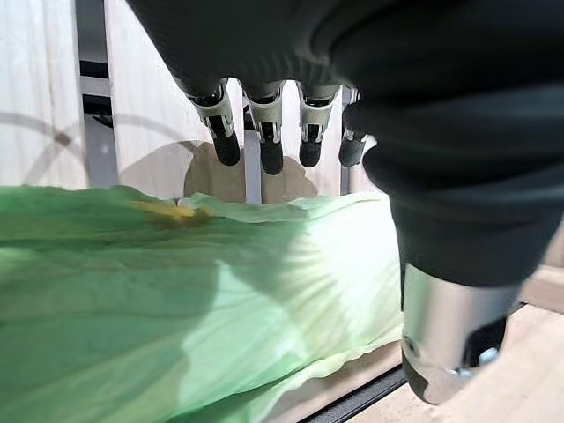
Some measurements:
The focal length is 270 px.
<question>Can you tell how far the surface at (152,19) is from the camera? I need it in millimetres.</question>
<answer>Approx. 61 millimetres</answer>
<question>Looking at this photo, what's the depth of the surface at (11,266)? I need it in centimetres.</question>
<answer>Approx. 8.6 centimetres</answer>
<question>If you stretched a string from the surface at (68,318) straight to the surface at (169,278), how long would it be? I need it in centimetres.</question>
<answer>Approx. 3.1 centimetres</answer>
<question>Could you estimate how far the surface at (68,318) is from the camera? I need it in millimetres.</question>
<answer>Approx. 87 millimetres</answer>
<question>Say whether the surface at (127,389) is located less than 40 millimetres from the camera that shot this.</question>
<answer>Nope</answer>
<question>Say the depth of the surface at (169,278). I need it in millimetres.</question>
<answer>Approx. 97 millimetres</answer>
